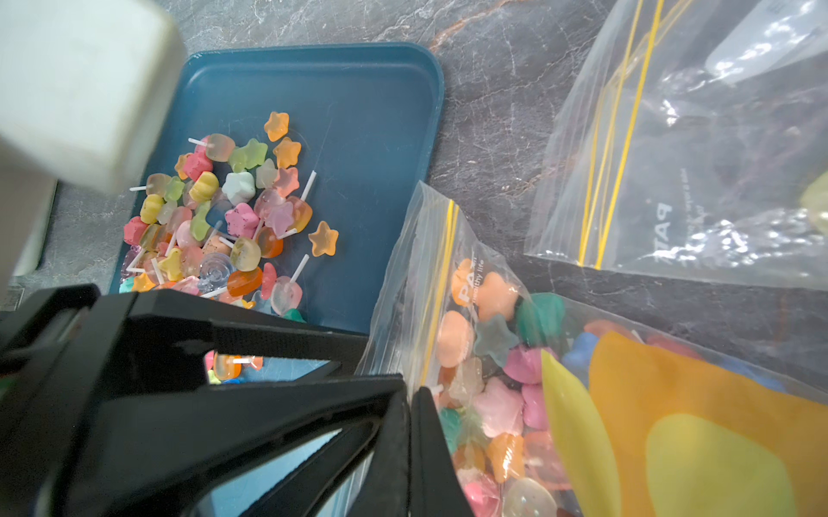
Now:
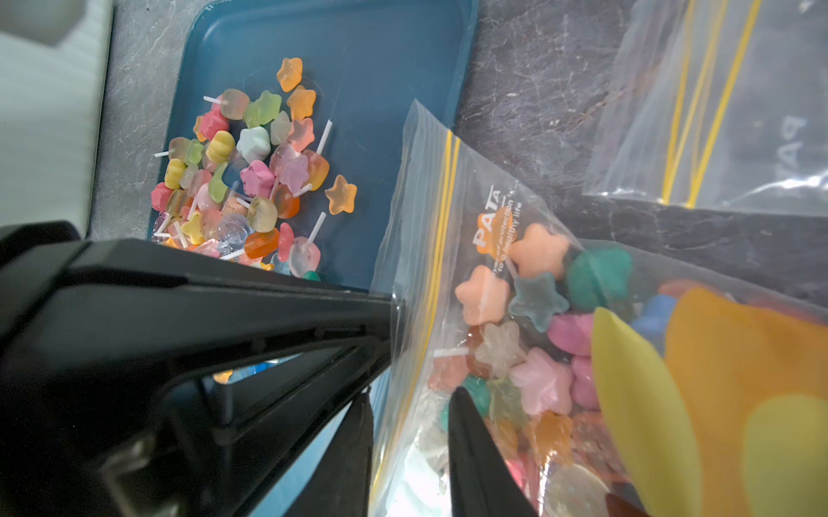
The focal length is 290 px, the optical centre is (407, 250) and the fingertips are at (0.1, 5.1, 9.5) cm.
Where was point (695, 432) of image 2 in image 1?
[613, 448]
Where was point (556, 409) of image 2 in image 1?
[510, 430]
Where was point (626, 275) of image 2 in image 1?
[560, 318]
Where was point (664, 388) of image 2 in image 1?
[589, 414]
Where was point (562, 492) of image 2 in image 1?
[516, 503]
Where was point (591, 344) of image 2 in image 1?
[536, 374]
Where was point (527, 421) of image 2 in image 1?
[488, 442]
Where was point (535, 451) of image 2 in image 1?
[495, 469]
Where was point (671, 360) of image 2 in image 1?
[593, 392]
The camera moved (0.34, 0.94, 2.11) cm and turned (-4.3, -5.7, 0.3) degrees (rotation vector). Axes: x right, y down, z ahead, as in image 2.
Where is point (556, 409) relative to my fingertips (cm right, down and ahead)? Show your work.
Same point in image 1: (510, 430)
Lens distortion: small
With the camera's turn undone = (510, 430) rotated by (4.3, 5.7, -0.3) degrees = (539, 407)
Disparity in x = 539 - 556 = -17 px
Pixels from centre = 539 - 407 = 132 px
Depth = (focal length × move right - pixels from centre × move ahead) / disparity = (290 × 0.34 - 132 × 2.11) / (-17) = (98.6 - 278.52) / (-17) = -179.92 / (-17) = 10.6 cm
Right of the camera ≈ 5.5 cm
Down from the camera ≈ 5.4 cm
Offset = (right, down, depth) - fingertips = (5.5, 5.4, 10.6) - (0.1, 5.1, 9.5) = (5.4, 0.3, 1.1) cm
Would the fingertips close on that exact spot? no
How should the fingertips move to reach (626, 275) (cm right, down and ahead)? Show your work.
Same point in image 1: (560, 318)
Lens distortion: small
With the camera's turn undone = (560, 318) rotated by (4.3, 5.7, -0.3) degrees = (597, 298)
Disparity in x = 597 - 626 = -29 px
Pixels from centre = 597 - 407 = 190 px
Depth = (focal length × move right - pixels from centre × move ahead) / disparity = (290 × 0.34 - 190 × 2.11) / (-29) = (98.6 - 400.9) / (-29) = -302.3 / (-29) = 10.4 cm
Right of the camera = (x - centre x) × depth / focal length = (626 - 407) × 10.4 / 290 = 7.9 cm
Down from the camera = (y - centre y) × depth / focal length = (275 - 250) × 10.4 / 290 = 0.9 cm
Offset = (right, down, depth) - fingertips = (7.9, 0.9, 10.4) - (0.1, 5.1, 9.5) = (7.8, -4.2, 0.9) cm
Would the fingertips close on that exact spot? no
